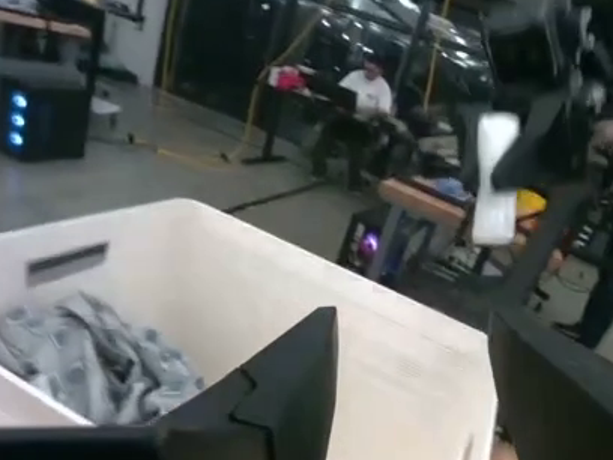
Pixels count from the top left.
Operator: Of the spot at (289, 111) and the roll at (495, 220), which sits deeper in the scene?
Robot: The spot at (289, 111).
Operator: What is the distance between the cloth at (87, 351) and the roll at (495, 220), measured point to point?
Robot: 0.30 m.
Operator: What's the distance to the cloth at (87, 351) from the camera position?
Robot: 0.37 m.
